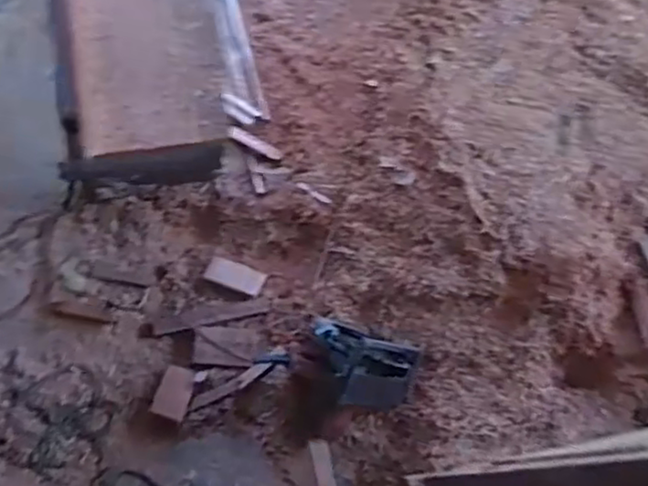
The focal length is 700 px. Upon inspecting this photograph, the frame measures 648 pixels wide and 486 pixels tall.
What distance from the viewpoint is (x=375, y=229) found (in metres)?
1.537

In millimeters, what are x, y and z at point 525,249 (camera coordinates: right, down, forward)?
(415, 15, 1488)

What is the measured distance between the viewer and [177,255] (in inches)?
65.01

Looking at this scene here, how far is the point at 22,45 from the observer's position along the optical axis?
5.923ft

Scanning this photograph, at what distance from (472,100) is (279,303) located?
24.31 inches

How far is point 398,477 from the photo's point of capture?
4.752 ft

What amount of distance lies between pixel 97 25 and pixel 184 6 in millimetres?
162

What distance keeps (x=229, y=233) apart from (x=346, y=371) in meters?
0.531

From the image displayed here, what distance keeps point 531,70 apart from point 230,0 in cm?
77.4

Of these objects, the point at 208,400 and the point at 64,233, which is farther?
the point at 64,233

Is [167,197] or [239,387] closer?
[239,387]

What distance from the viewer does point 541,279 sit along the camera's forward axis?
1.471m

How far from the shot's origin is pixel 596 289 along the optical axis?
1.482 metres

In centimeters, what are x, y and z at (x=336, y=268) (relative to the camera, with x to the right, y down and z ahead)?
(2.6, 5.8, 157.5)

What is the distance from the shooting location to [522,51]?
5.309 feet

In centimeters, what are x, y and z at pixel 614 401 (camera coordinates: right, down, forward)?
(61.7, 34.0, 153.5)

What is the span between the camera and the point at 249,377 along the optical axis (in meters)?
1.517

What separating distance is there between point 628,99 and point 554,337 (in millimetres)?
578

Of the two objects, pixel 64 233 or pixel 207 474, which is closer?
pixel 207 474

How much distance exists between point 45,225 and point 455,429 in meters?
1.043

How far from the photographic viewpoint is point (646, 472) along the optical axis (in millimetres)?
772
